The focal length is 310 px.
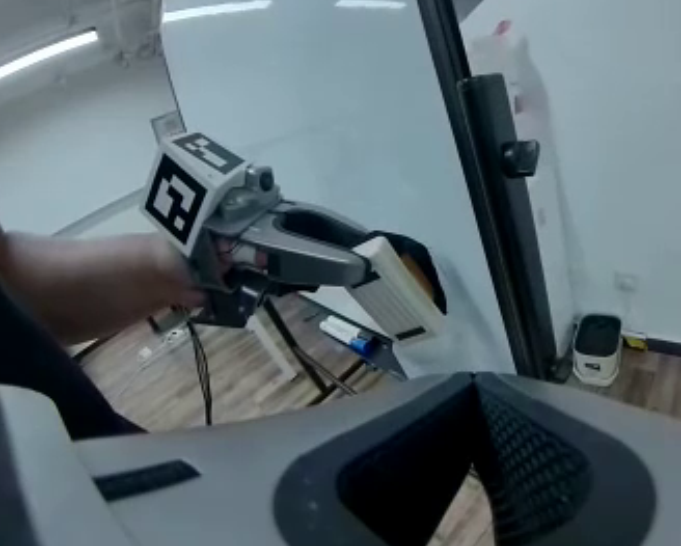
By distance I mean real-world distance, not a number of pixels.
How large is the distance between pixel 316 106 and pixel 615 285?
46.30 inches

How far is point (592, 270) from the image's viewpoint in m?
0.908

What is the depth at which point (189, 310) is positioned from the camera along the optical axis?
12.64 inches

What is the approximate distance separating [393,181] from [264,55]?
0.878 ft

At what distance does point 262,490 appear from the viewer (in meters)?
0.060

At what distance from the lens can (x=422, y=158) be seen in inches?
9.41

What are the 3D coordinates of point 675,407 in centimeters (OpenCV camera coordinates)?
(107.6, 54.7, 64.2)

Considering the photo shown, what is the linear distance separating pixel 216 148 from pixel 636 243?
3.791ft

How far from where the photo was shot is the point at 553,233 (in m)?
0.908

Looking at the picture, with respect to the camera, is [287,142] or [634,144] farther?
[634,144]

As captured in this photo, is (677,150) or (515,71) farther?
(515,71)

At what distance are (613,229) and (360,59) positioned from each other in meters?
1.034

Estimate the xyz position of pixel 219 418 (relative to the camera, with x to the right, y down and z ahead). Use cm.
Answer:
(-77.4, 87.2, 197.5)

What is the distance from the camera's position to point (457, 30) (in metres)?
0.157

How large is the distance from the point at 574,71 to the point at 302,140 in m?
0.870

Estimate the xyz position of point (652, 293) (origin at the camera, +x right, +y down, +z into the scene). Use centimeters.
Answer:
(106.3, 12.0, 73.7)

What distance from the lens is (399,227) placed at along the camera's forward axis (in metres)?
0.318

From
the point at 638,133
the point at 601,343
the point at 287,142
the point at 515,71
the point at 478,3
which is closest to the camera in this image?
the point at 478,3

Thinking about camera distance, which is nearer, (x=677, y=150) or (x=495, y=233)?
(x=495, y=233)

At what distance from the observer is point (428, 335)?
0.927 feet

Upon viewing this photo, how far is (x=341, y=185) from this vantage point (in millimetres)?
369

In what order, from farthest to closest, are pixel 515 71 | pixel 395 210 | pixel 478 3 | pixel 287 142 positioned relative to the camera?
pixel 515 71 → pixel 287 142 → pixel 395 210 → pixel 478 3

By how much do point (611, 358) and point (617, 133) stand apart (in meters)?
0.793
